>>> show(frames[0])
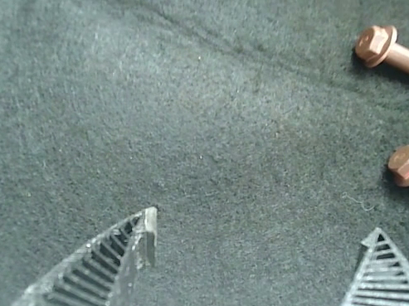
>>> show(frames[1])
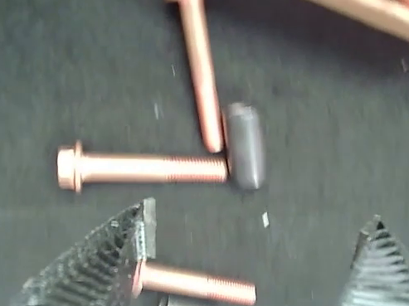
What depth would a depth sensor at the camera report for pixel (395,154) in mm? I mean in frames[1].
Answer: About 167 millimeters
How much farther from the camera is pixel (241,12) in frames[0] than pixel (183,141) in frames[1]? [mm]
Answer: 25 millimeters
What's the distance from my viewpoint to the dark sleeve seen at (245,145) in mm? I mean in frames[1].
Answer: About 150 millimeters
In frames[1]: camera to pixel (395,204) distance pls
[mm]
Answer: About 174 millimeters
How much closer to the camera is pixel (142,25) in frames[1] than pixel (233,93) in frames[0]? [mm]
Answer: 27 millimeters
